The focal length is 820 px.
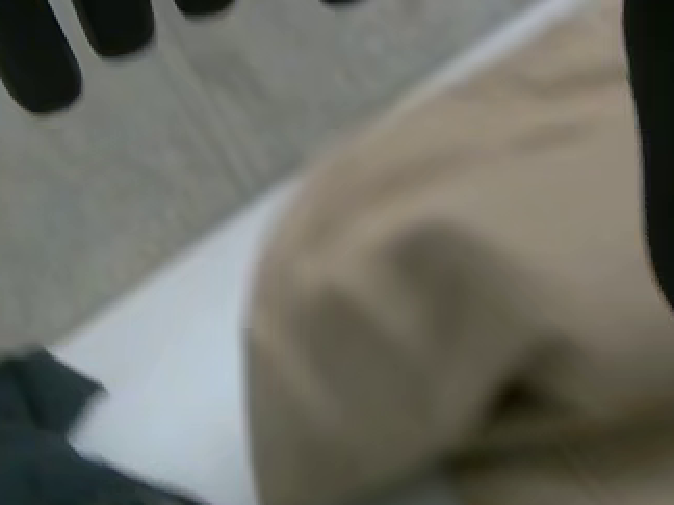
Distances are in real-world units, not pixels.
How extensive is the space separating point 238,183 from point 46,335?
19.0cm

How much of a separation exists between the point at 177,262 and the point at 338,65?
8.49 inches

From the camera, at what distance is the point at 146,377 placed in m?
0.458

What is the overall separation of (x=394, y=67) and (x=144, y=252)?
269 mm

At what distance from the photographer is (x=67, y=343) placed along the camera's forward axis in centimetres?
61.0

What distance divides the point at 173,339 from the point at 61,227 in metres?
0.183

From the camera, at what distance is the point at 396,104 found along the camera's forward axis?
2.361ft

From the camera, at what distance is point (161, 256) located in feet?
2.132

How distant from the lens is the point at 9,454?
0.342 meters

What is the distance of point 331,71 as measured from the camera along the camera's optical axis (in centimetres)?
69.1

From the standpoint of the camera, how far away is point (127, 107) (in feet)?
2.049

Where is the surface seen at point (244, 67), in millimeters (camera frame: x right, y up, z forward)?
(-75, 150, 659)

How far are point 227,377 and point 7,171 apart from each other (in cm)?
29.5

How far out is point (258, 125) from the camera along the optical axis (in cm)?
67.0

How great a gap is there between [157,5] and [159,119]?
3.43 inches

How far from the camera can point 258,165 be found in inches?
26.57

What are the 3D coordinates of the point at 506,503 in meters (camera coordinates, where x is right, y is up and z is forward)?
(0.047, -0.070, 0.227)

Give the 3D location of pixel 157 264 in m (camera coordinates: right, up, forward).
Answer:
(-0.143, -0.010, 0.650)
